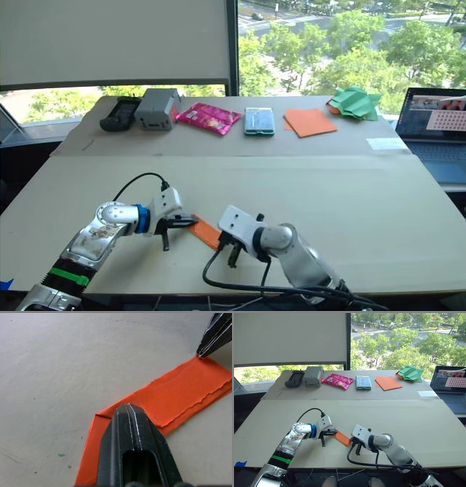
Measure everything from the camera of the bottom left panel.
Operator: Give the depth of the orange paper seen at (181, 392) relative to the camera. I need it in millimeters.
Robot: approximately 114 mm
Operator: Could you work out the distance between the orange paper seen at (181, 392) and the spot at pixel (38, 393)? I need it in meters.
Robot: approximately 0.115 m
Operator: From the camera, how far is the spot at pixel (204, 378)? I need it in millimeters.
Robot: approximately 120 mm
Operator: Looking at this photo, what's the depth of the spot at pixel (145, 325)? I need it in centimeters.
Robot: approximately 14.6 cm
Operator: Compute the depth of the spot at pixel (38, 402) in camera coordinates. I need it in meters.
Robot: approximately 0.111 m
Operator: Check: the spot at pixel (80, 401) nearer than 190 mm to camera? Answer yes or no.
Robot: yes
